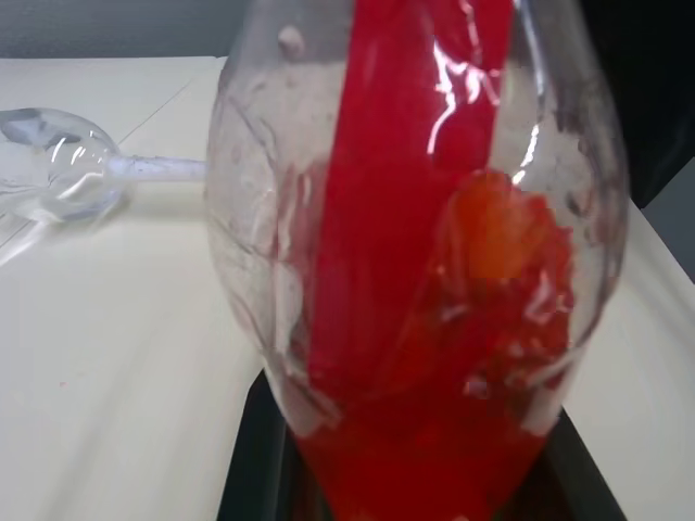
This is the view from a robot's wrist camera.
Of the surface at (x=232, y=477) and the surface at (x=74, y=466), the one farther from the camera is the surface at (x=74, y=466).
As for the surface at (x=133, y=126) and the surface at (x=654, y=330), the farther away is the surface at (x=133, y=126).
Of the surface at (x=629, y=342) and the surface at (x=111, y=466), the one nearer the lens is the surface at (x=111, y=466).
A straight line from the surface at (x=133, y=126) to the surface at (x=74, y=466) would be 12 inches long.
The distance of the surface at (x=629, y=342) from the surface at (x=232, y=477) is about 7 inches.
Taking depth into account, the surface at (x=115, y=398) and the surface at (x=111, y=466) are 1 inch apart.
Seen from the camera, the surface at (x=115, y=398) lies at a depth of 7 inches.
